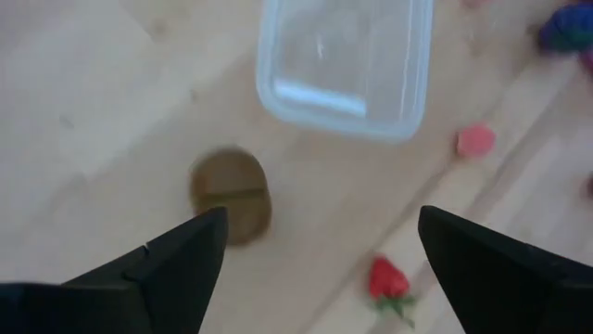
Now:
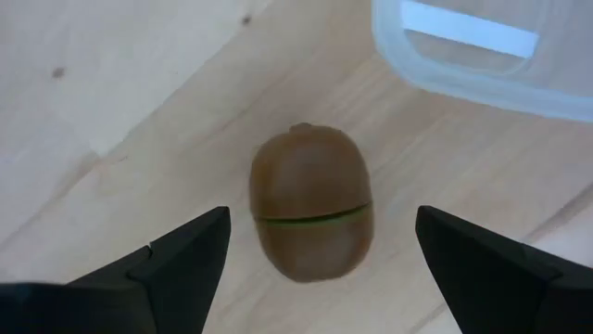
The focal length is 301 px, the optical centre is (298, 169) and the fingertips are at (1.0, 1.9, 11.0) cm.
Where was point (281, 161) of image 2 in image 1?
[211, 174]
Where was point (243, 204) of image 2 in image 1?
[185, 207]
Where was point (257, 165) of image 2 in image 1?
[194, 177]
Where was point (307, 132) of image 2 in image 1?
[227, 154]
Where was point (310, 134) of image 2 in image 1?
[230, 155]
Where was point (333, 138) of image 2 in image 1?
[244, 157]
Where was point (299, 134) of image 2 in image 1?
[222, 155]
